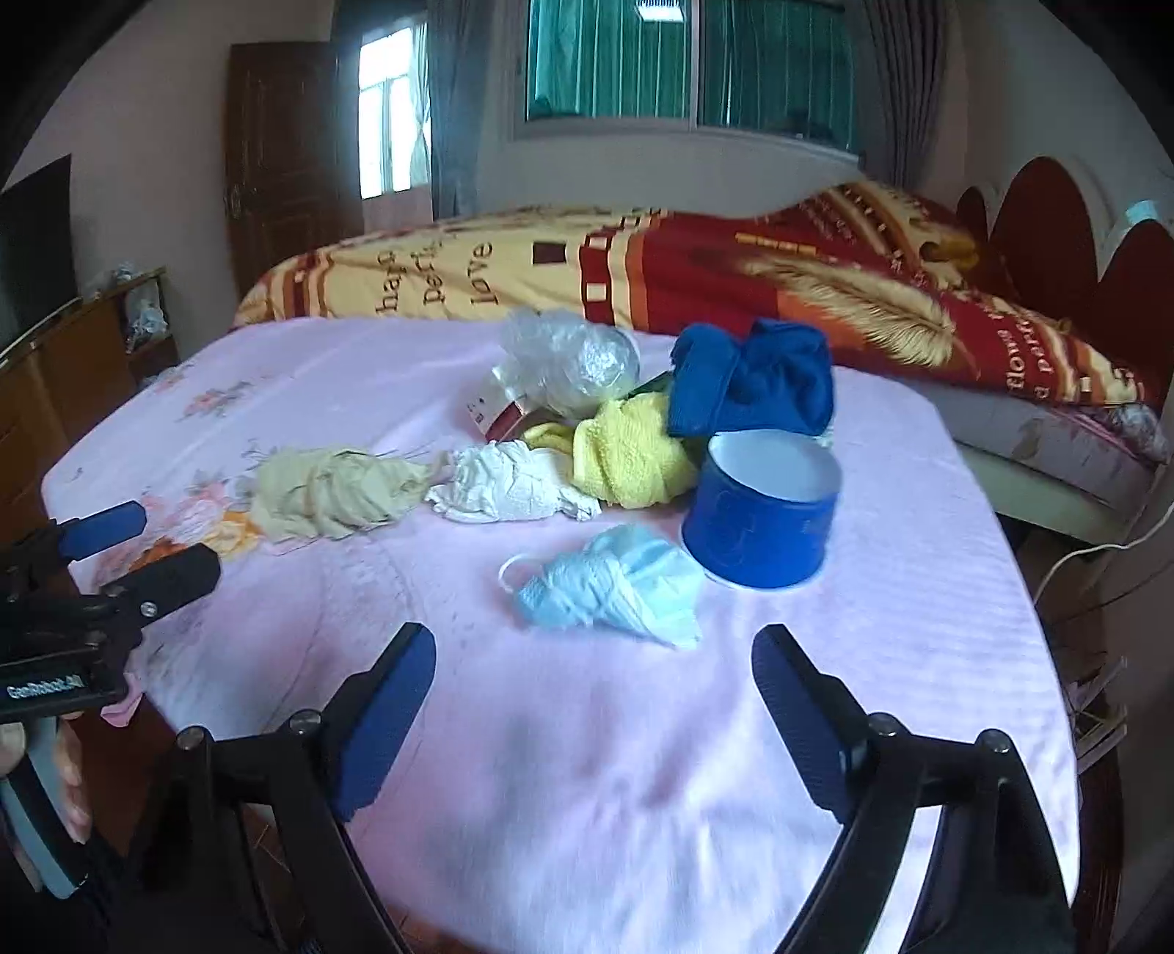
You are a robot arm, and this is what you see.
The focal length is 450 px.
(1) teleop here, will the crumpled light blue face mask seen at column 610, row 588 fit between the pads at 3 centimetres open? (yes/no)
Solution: No.
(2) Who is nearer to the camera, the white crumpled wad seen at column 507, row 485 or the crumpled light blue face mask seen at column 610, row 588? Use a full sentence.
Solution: Comparing how far the white crumpled wad seen at column 507, row 485 and the crumpled light blue face mask seen at column 610, row 588 are from the camera, the nearer is the crumpled light blue face mask.
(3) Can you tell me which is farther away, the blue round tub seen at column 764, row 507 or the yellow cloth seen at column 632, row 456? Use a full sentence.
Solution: Between the blue round tub seen at column 764, row 507 and the yellow cloth seen at column 632, row 456, the greater distance from the camera belongs to the yellow cloth.
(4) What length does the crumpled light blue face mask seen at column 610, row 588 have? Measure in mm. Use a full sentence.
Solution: Based on the photo, the length of the crumpled light blue face mask seen at column 610, row 588 is estimated at 66 millimetres.
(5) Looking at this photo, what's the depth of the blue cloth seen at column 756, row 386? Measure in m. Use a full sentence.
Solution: The blue cloth seen at column 756, row 386 has a depth from the camera of 0.231 metres.
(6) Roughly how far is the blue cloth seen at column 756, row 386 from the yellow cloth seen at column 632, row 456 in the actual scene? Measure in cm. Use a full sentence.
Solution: The estimated distance from the yellow cloth seen at column 632, row 456 to the blue cloth seen at column 756, row 386 is 8.2 centimetres.
